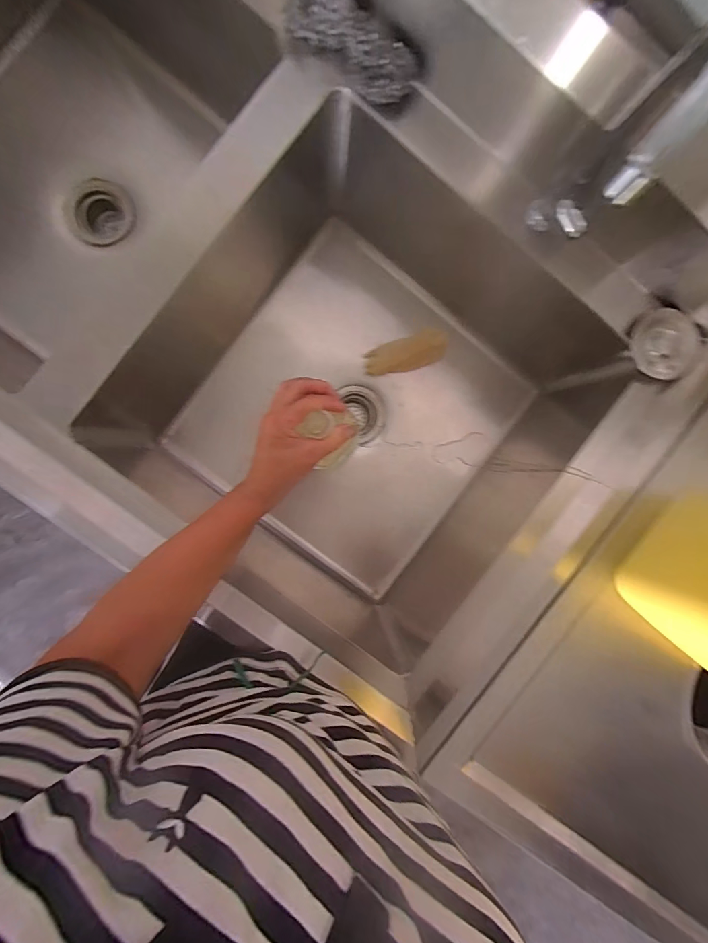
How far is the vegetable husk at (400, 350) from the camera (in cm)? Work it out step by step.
Opposite edges: (363, 369), (447, 341)
Physical span: about 15.9 cm
Span in the image = sqrt((447 - 363)^2 + (369 - 341)^2) = 89 px
Focal length: about 390 px
Distance = focal length * physical span / span in the image = 390 * 15.9 / 89 = 69.7 cm
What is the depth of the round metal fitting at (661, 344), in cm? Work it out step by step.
Opposite edges: (665, 306), (665, 382)
Physical span: about 9.4 cm
Span in the image = 382 - 306 = 76 px
Distance = focal length * physical span / span in the image = 390 * 9.4 / 76 = 48.2 cm
